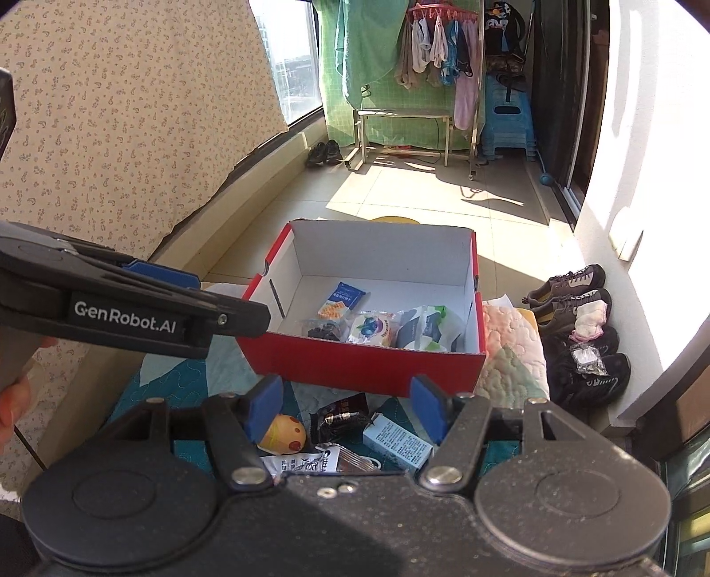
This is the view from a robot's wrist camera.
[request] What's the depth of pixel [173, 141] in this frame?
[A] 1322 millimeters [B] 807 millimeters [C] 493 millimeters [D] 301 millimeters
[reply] B
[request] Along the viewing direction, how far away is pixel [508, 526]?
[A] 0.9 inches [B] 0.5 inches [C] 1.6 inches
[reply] C
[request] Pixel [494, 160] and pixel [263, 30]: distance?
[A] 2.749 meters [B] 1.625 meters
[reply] B
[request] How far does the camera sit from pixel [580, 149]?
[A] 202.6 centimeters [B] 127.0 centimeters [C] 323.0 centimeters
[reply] B
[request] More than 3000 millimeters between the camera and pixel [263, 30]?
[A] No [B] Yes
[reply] A
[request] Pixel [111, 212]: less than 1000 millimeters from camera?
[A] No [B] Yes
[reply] B
